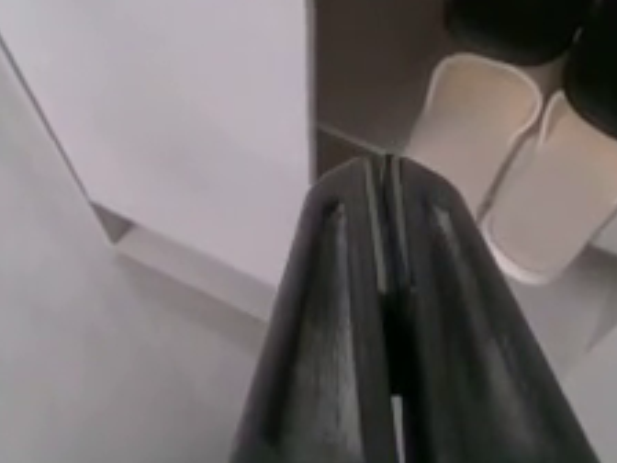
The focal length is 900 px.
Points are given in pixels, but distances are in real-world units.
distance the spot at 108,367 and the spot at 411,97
21.0in.

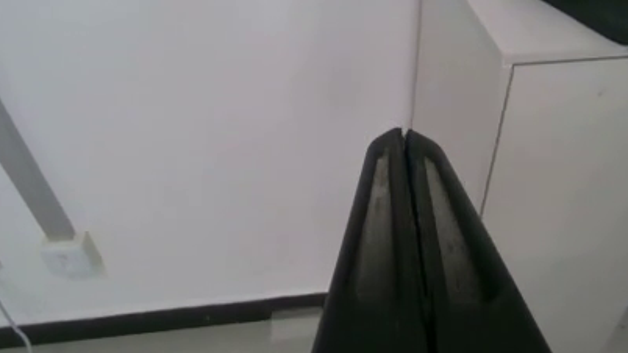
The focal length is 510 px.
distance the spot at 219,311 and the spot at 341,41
26.1in.

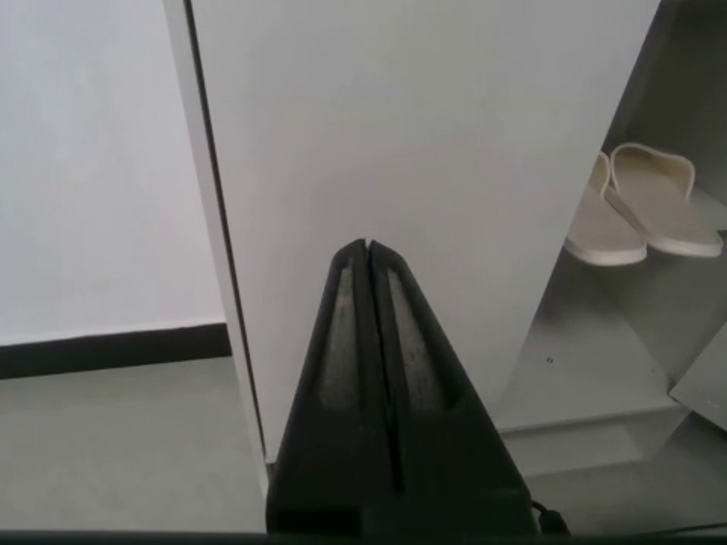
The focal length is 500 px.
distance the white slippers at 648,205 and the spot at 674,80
8.0in.

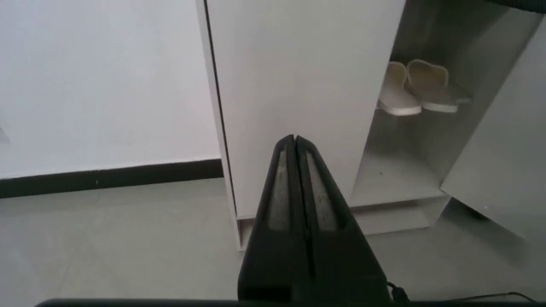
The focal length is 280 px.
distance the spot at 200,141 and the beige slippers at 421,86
23.0in.

